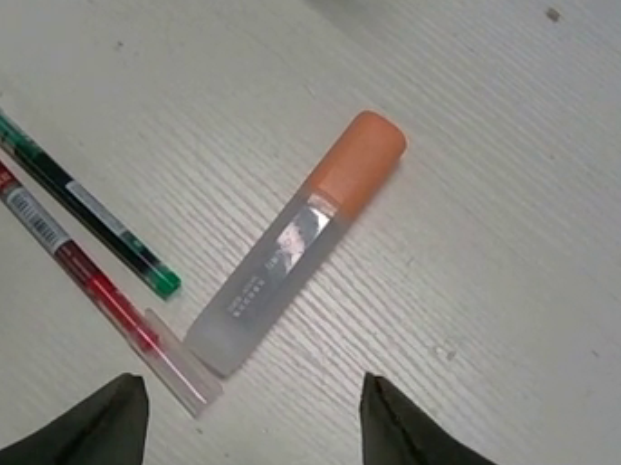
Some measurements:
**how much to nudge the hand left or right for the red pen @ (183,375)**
Left 32 millimeters.

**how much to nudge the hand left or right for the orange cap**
Right 34 millimeters.

